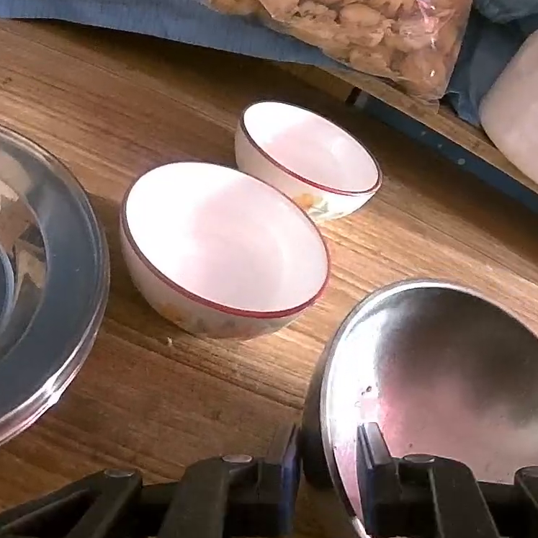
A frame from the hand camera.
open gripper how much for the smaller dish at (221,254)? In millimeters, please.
82
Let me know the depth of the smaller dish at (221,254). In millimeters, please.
231
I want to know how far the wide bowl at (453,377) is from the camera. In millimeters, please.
206
